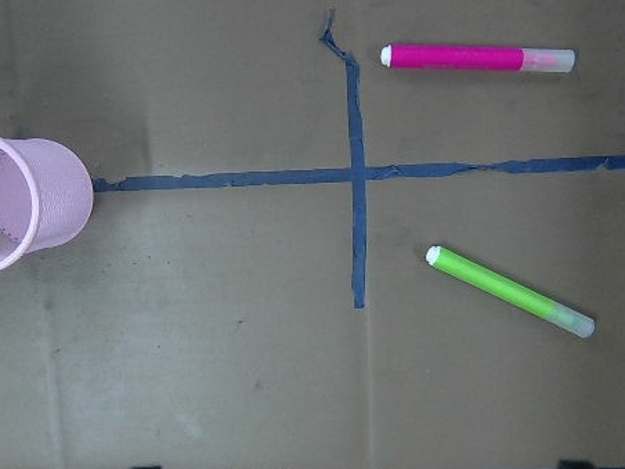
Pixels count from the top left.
How far from the pink pen at [479, 57] is point [238, 198]? Tell me briefly.
Answer:
Somewhere around 7.9 inches.
How far from point [183, 266] is point [309, 404]? Tell me briefly.
Answer:
Somewhere around 5.7 inches.
How far from point [551, 195] is point [456, 457]? Tell me briefly.
Answer:
Somewhere around 8.4 inches.
How far from point [313, 141] is point [264, 75]? Tell me briefly.
Answer:
Somewhere around 2.3 inches.
What distance is the pink pen at [479, 57] from the camera at? Tell me briefly.
Answer:
Roughly 17.7 inches from the viewpoint.
What's the camera's distance to point [309, 404]? Tell me briefly.
Answer:
Maybe 19.6 inches.
